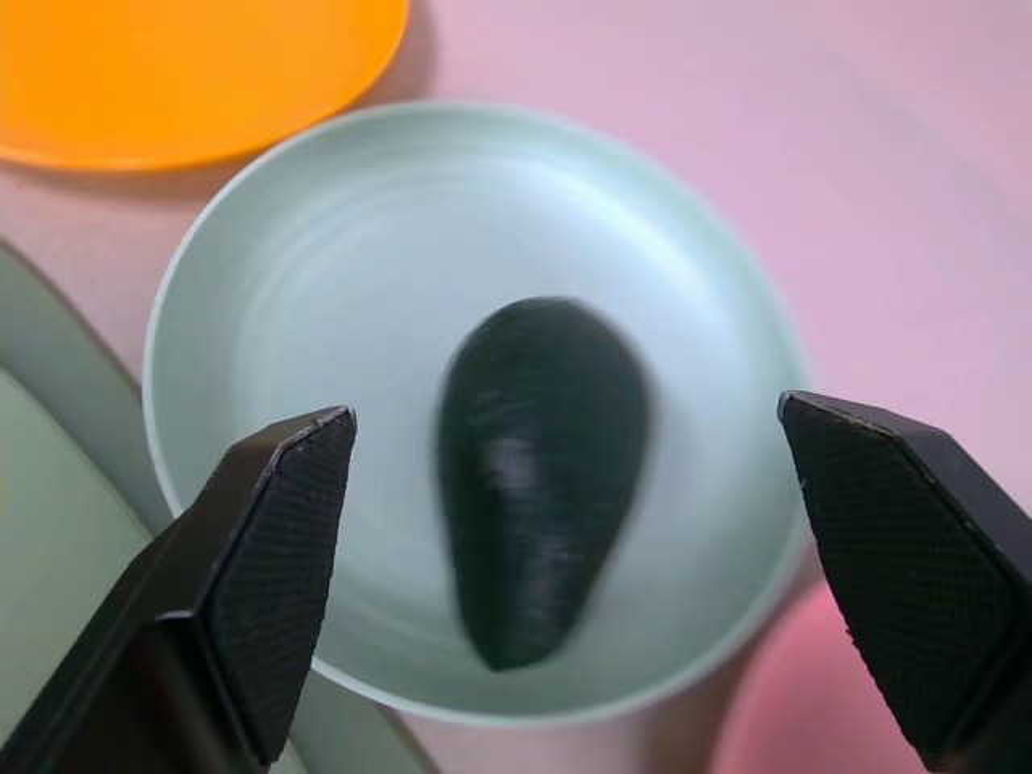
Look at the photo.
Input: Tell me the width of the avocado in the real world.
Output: About 4.8 centimetres.
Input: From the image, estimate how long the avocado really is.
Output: That's around 8.8 centimetres.
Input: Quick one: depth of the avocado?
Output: 14.0 centimetres.
